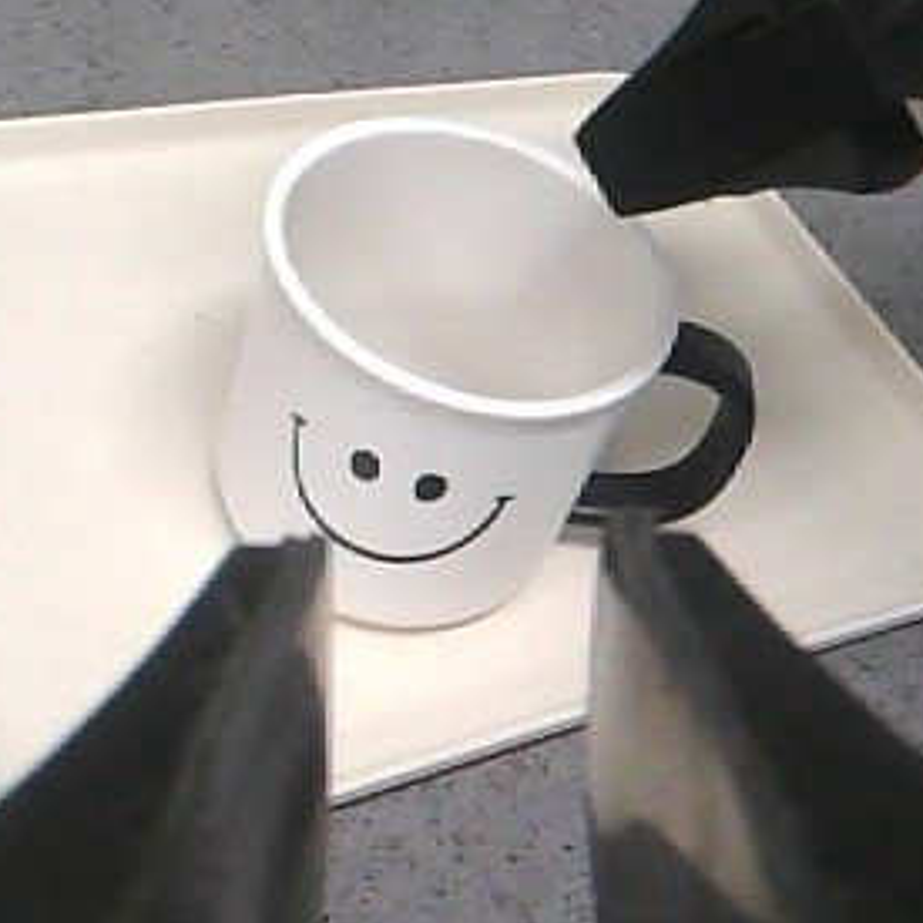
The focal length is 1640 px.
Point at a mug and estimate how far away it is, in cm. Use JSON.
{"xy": [458, 320], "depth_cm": 40.9}
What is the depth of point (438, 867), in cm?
34.2
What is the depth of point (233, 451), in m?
0.38
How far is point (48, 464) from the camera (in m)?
0.39
